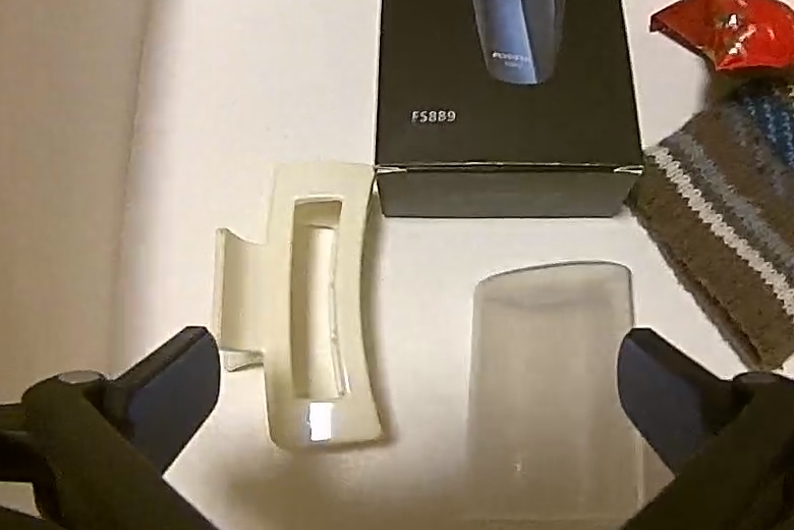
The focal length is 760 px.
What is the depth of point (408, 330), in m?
0.237
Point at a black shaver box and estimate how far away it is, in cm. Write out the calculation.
Location: (503, 70)
Endpoints: (381, 36), (625, 36)
Apparent span = 625 - 381 = 244 px
Real span: about 7.7 cm
Depth = focal length * real span / apparent span = 760 * 7.7 / 244 = 24.0 cm
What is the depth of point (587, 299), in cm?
24.0
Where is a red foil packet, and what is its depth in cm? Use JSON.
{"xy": [741, 30], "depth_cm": 23.3}
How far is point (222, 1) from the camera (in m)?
0.291
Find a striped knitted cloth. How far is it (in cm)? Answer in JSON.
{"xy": [792, 195], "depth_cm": 23.3}
